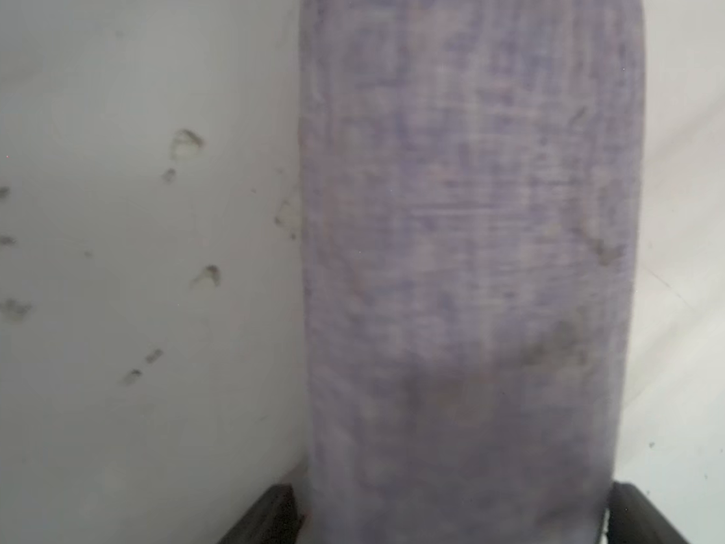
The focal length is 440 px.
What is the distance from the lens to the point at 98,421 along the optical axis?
9.4cm

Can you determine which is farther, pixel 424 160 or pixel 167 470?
pixel 167 470

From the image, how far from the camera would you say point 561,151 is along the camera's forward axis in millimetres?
59

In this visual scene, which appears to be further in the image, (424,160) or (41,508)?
(41,508)

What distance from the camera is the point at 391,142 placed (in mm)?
62

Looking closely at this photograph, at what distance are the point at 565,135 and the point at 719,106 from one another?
91mm

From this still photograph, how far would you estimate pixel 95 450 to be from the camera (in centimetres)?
9.5

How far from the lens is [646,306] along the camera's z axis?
11.3 cm

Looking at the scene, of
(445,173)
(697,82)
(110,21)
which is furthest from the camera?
(697,82)

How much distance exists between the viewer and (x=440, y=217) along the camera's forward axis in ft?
0.199

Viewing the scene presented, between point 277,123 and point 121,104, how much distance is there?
2.5cm

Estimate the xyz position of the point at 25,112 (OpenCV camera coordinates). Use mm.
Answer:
(-53, -25, 84)

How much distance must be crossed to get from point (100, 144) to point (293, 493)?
0.075 meters

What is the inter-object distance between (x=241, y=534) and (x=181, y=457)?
0.066ft

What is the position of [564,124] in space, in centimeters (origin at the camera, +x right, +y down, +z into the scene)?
(2.9, -2.0, 5.9)

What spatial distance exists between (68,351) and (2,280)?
0.58 inches

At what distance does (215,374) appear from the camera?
0.097m

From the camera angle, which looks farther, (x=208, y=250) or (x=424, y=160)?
(x=208, y=250)

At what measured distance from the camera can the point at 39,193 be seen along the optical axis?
0.086 metres

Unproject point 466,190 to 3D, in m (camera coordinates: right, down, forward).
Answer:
(0.015, -0.011, 0.059)

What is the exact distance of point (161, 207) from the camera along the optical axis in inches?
3.52

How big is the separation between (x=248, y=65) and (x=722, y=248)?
0.447ft

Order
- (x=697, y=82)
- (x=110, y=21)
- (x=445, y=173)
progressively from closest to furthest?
(x=445, y=173), (x=110, y=21), (x=697, y=82)
